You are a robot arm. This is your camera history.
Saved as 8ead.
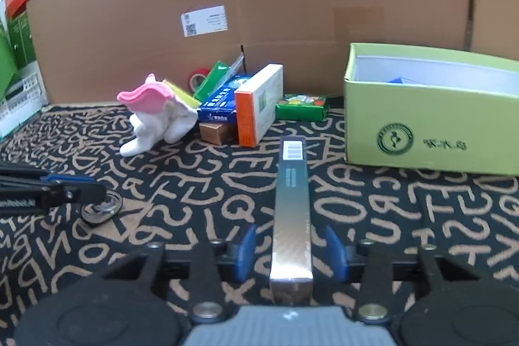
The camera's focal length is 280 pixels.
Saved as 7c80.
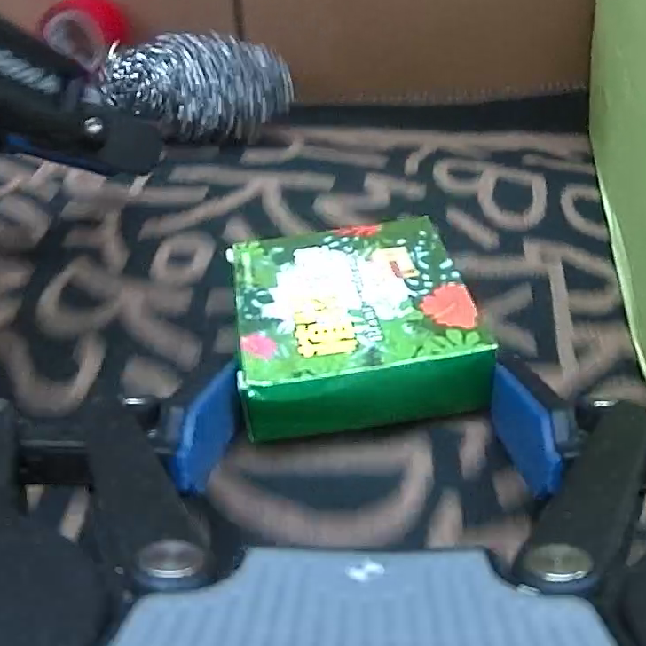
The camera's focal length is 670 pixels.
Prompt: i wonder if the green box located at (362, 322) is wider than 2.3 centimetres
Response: yes

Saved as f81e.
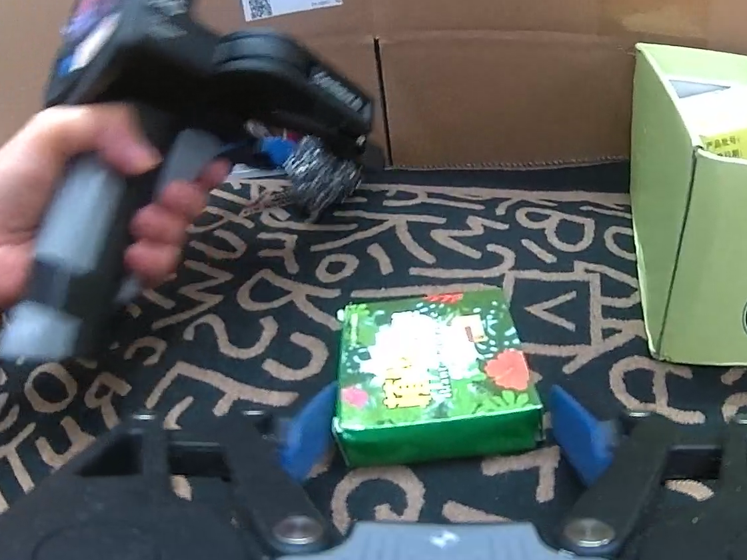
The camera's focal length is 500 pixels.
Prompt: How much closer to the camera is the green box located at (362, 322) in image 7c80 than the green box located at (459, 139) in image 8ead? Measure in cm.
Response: 8.3

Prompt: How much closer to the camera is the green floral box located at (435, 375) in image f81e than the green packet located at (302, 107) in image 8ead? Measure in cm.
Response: 21.9

